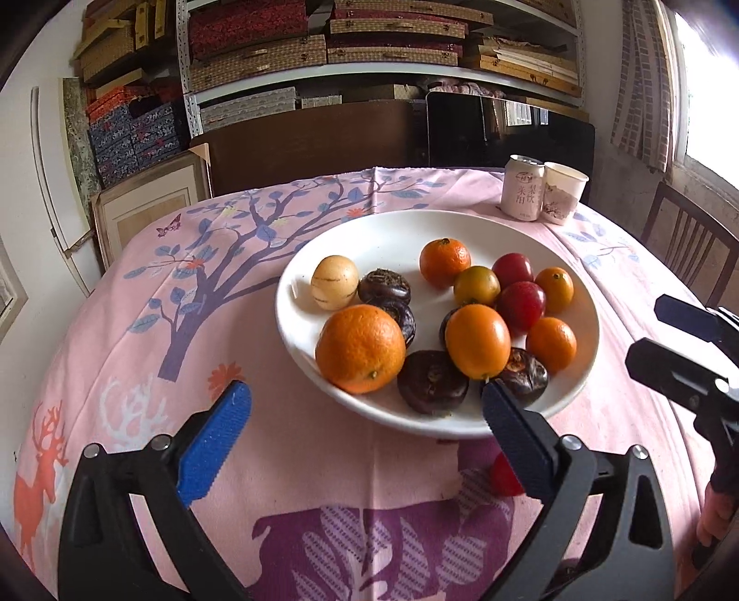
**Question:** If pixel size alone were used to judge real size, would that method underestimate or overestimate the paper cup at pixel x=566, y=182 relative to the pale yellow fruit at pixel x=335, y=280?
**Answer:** Underestimate

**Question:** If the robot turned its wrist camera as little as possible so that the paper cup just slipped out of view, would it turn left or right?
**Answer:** Left

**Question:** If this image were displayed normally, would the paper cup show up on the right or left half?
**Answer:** Right

